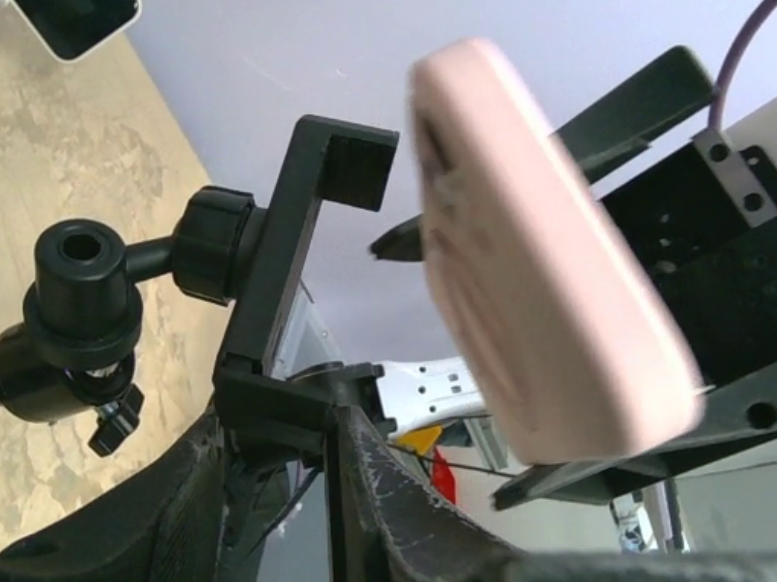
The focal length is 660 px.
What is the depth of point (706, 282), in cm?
21.9
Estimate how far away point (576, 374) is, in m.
0.094
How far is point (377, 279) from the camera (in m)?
0.844
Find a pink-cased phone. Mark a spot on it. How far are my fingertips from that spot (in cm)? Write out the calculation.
Where the fingertips would meet: pixel (287, 420), depth ≈ 14.8 cm
Pink-cased phone: pixel (570, 340), depth ≈ 9.2 cm
Forward = object depth - fingertip depth = 9.2 - 14.8 = -5.6 cm
Right of the fingertips ≈ 4.3 cm
Down from the fingertips ≈ -2.1 cm
Straight-line distance = √(forward² + right² + down²) = √((-5.6)² + 4.3² + (-2.1)²) = 7.4 cm
